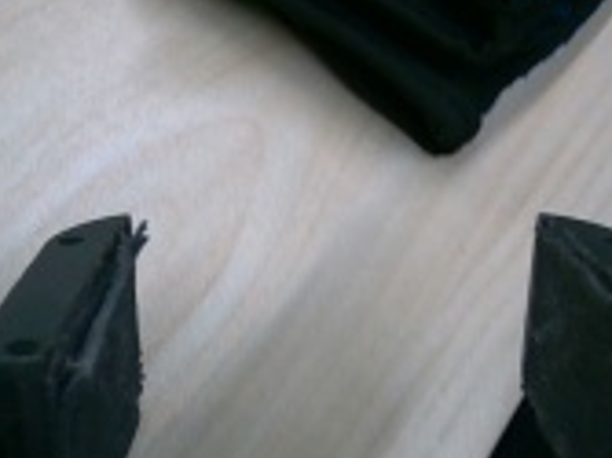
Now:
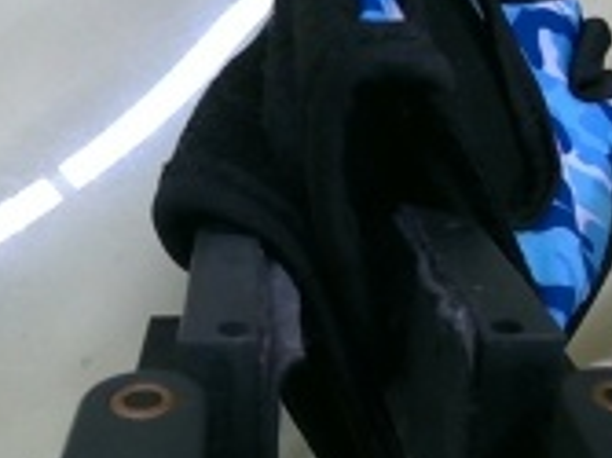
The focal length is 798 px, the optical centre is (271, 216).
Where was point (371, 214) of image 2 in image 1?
moved
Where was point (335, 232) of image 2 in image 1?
moved
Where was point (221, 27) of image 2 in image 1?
out of view
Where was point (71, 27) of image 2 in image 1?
out of view
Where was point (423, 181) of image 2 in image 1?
moved
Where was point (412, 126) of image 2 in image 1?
moved
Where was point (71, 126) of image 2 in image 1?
out of view
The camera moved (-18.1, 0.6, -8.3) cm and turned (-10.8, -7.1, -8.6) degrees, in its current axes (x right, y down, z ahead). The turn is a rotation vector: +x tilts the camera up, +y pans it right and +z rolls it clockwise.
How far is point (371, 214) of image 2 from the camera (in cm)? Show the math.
Same point in image 1: it moved, so can't triangulate
Estimated depth ≈ 9.0 cm
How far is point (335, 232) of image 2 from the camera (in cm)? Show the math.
Same point in image 1: it moved, so can't triangulate
Estimated depth ≈ 8.7 cm
